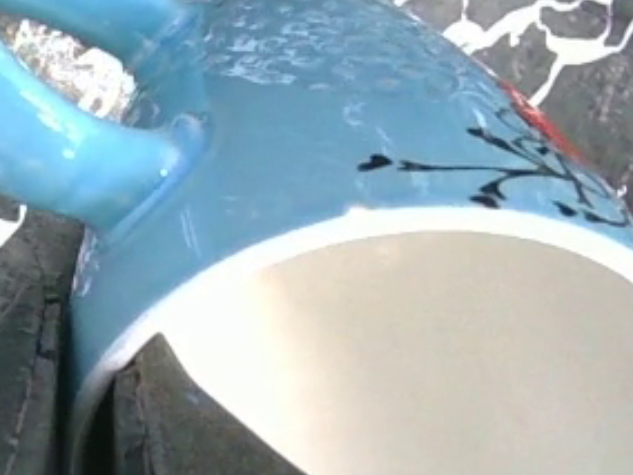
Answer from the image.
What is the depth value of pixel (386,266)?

168 mm.

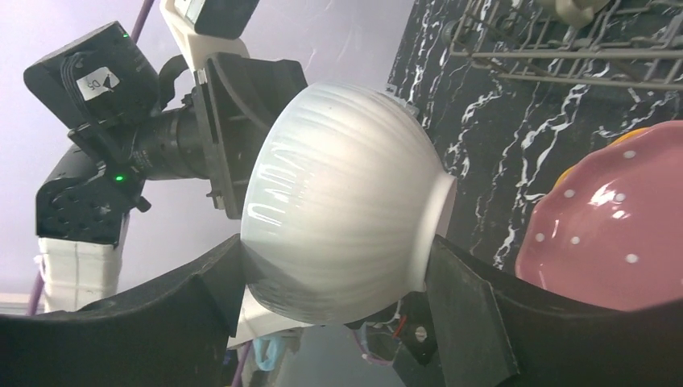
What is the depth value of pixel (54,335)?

46 mm.

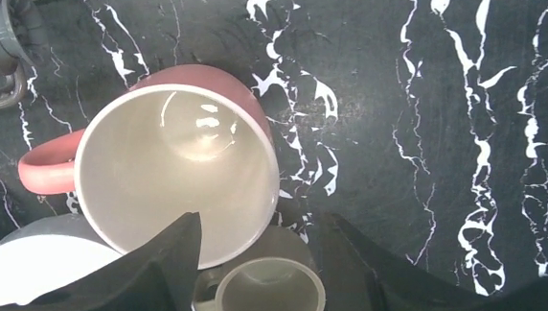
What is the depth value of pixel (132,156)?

209 mm.

